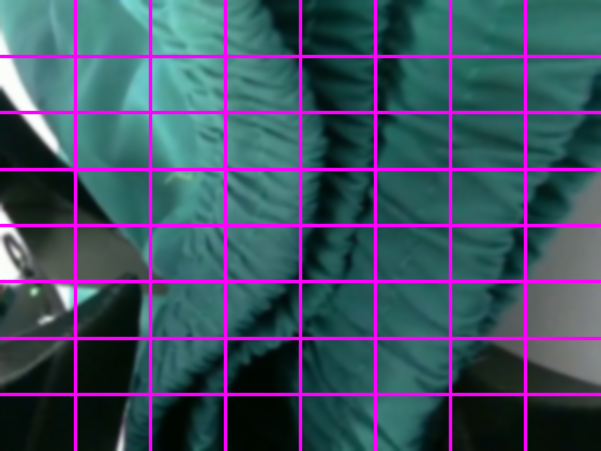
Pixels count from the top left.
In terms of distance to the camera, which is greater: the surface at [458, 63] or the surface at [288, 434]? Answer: the surface at [288, 434]
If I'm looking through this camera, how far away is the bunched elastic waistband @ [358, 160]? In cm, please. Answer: about 9 cm
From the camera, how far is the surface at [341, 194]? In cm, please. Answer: about 9 cm
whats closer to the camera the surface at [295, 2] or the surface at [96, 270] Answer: the surface at [295, 2]
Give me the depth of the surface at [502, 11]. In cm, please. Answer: about 7 cm
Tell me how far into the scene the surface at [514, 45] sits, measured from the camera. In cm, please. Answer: about 7 cm
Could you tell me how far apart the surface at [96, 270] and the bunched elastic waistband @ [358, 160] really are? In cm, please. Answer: about 17 cm
